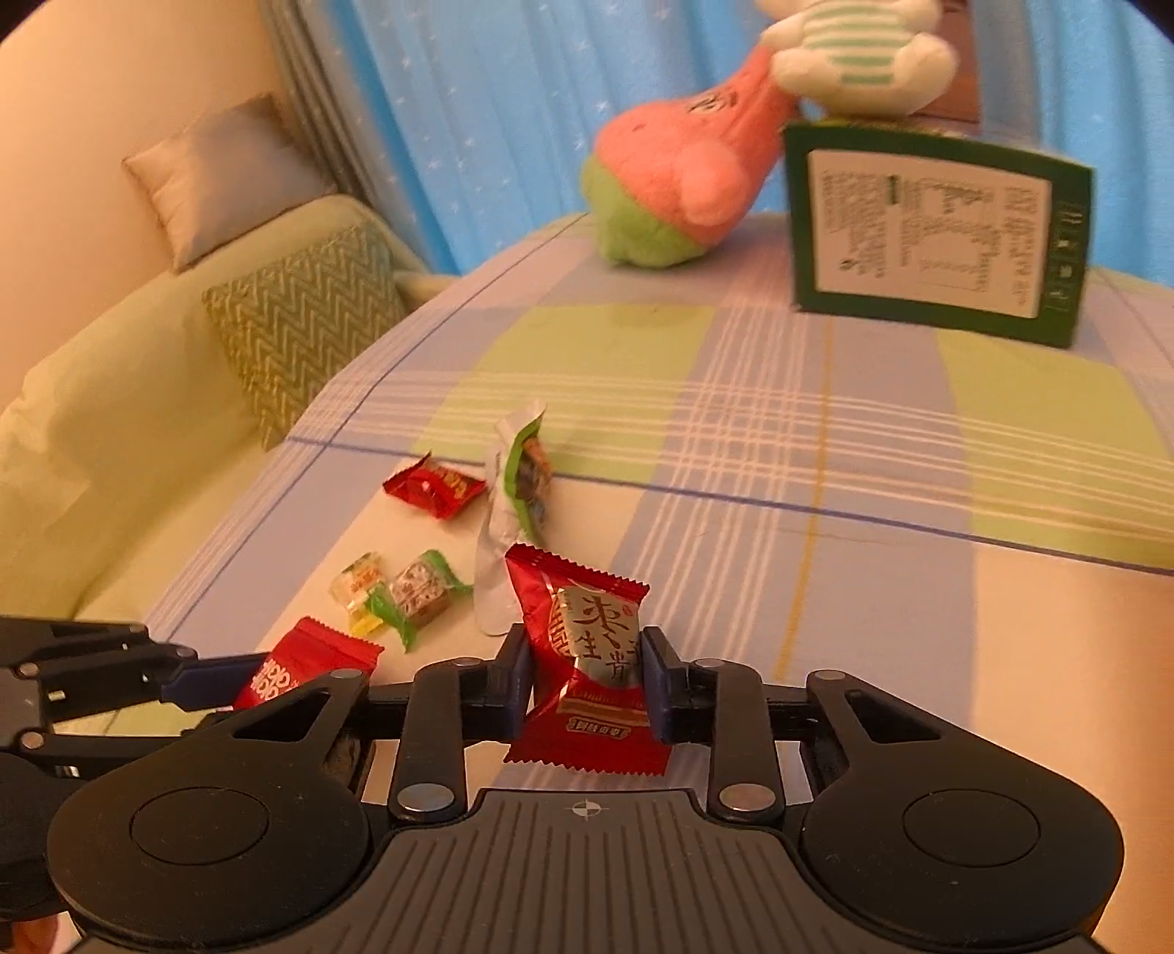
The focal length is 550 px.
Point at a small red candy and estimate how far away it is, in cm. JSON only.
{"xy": [430, 485], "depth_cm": 25.8}
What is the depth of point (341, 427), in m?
0.35
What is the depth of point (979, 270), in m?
0.25
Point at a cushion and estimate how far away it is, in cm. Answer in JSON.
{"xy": [291, 323], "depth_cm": 92.6}
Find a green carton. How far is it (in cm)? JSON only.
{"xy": [915, 227], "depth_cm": 25.0}
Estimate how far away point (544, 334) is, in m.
0.37
